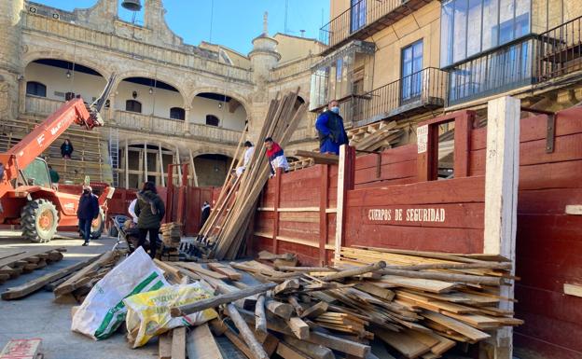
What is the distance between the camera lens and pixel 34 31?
24.6 meters

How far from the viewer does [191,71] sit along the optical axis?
2997 cm

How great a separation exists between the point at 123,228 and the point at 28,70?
71.7 ft

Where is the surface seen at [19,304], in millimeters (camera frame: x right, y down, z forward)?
(-3302, 1518, 5430)

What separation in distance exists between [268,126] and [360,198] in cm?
519

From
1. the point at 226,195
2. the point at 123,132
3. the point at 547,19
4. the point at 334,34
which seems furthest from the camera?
the point at 123,132

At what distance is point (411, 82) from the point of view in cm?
1465

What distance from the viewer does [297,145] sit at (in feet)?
89.3

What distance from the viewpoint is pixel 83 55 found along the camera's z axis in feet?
85.4

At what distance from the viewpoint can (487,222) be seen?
3.63 metres

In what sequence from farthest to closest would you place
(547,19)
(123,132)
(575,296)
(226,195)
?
(123,132), (226,195), (547,19), (575,296)

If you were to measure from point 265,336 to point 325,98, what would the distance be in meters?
16.6

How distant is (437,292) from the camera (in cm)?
328

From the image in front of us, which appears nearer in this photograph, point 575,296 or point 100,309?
point 575,296

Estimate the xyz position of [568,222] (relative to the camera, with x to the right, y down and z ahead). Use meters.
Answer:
(2.11, 0.33, 3.41)

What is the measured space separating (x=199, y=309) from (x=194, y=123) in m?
28.3

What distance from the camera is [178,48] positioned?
3053cm

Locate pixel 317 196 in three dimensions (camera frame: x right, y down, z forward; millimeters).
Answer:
(431, 272, 7242)

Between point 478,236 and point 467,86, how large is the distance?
889 cm

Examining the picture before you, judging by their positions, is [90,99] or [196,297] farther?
[90,99]

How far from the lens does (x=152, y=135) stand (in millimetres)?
28438

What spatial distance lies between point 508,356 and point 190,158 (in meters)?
26.5

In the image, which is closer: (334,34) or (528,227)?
(528,227)
